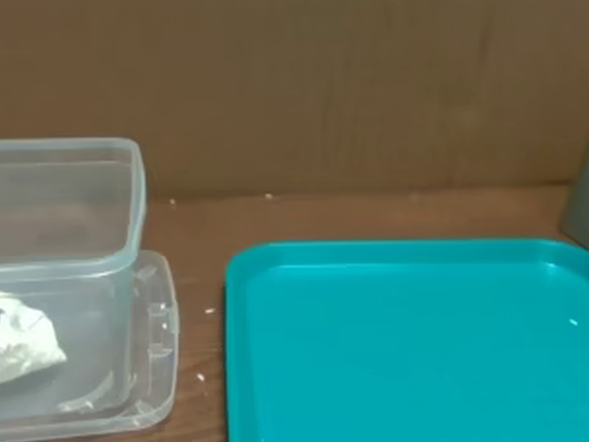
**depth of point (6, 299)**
11.4 inches

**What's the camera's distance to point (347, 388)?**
14.5 inches

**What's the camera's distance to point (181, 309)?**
17.4 inches

